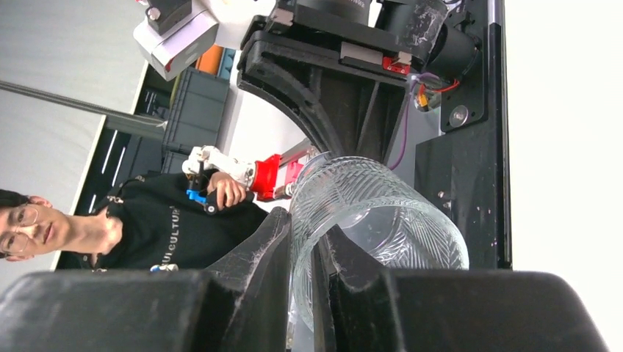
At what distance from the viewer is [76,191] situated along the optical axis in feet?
6.617

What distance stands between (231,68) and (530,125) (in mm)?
2107

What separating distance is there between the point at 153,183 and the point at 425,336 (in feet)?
3.904

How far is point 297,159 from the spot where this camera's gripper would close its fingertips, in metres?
0.800

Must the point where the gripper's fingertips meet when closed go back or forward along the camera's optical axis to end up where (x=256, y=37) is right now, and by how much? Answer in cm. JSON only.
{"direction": "forward", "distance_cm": 2.1}

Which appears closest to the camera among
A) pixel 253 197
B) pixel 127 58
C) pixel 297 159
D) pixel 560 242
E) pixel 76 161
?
pixel 560 242

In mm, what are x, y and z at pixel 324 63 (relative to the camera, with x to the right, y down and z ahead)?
(9, -64, 182)

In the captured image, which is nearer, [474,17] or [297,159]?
[474,17]

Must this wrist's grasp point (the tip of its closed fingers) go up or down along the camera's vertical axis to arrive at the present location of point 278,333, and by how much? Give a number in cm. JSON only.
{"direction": "down", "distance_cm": 2.2}

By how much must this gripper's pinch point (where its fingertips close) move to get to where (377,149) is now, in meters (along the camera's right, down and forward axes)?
(0.048, -0.035, 0.062)

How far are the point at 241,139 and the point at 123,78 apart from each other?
1.039m

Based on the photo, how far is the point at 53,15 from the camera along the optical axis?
2110 mm

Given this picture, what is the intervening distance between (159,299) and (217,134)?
2101 mm

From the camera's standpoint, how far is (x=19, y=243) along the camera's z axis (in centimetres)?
88.3

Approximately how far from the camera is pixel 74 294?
0.032 meters

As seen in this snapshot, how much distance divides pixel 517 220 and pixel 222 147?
74.90 inches

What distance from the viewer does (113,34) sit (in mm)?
2219

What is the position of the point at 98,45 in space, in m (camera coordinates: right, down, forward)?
(-1.460, -0.900, 2.174)

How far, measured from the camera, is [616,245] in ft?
0.826

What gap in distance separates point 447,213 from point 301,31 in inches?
12.92

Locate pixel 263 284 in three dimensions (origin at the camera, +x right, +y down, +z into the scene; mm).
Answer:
(-8, 21, 59)

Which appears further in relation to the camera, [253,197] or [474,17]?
[253,197]

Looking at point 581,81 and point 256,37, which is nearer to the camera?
point 256,37

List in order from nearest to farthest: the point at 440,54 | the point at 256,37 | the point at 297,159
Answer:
the point at 256,37 < the point at 440,54 < the point at 297,159

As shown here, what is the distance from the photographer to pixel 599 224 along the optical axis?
26.4 centimetres

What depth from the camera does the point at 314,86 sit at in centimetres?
18.7

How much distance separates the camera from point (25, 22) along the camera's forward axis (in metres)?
2.055
